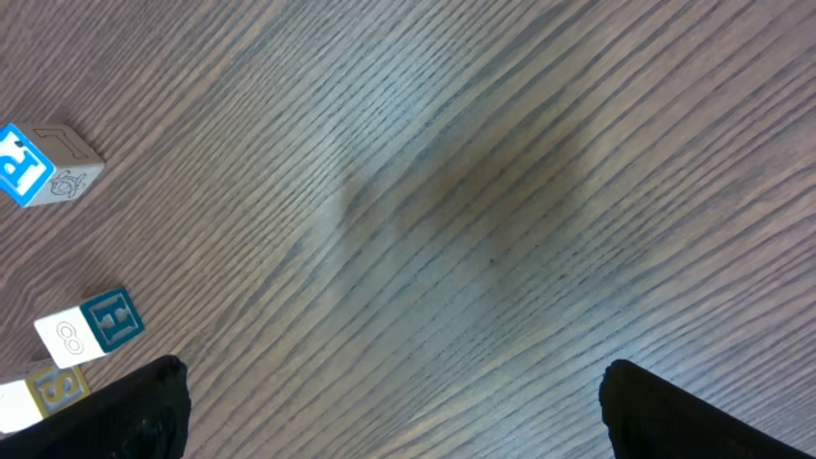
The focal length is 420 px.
Aligning with the blue-faced cube seen at (52, 165). Lateral correction? Vertical correction? [centimetres]
Answer:
left by 17.5, up by 1.5
Given the gripper's current pointing direction, how far ahead of the fingertips is the blue-faced cube seen at (52, 165)? [centimetres] Leave out the unit.
Answer:
12.5
